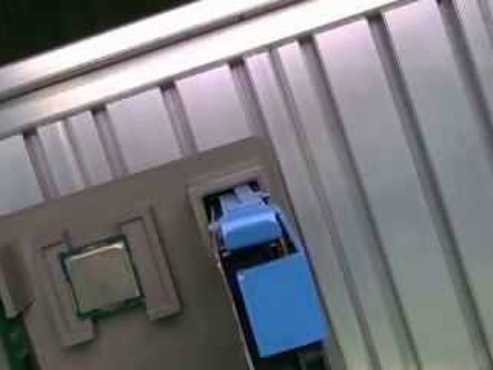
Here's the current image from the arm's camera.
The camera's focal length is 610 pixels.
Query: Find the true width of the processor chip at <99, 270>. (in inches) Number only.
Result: 1.3
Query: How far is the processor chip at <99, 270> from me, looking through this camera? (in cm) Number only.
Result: 31.2
